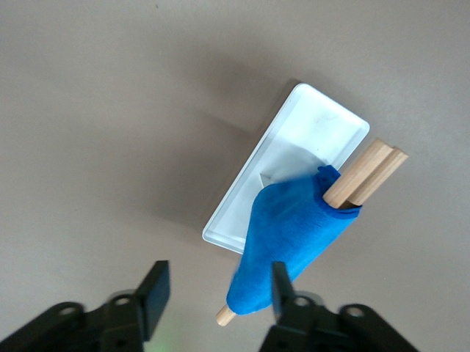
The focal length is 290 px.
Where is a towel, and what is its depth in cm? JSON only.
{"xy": [294, 238], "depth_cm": 24.4}
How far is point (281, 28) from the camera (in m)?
0.28
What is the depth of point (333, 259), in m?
0.45
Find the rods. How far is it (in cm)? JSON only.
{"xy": [371, 166], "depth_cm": 21.2}
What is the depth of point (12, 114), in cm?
30.2
